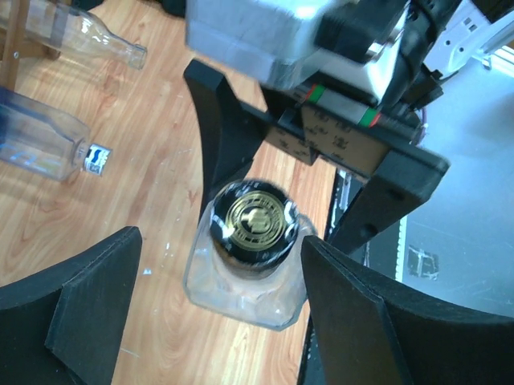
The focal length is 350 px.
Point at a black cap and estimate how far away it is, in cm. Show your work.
Pixel: (254, 216)
Edges: (254, 180), (254, 270)
Apparent size = 270 − 180 = 90 px
Actual size ≈ 2.8 cm
Depth = focal length × actual size ÷ apparent size = 350 × 2.8 ÷ 90 = 10.9 cm
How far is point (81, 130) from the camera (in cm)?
37.7
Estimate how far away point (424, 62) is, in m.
0.466
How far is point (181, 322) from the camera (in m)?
0.425
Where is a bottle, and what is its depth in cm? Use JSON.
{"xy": [3, 124], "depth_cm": 35.5}
